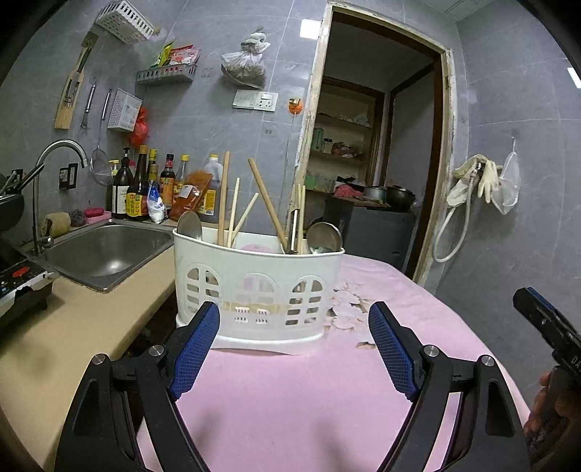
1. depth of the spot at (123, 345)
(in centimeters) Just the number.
18.3
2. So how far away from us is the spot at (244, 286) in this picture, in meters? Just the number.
0.207
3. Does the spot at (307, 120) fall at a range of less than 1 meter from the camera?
Yep
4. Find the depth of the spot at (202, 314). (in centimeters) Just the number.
9.6
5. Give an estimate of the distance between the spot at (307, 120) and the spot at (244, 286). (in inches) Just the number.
31.6
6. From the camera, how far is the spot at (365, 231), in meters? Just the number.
1.298
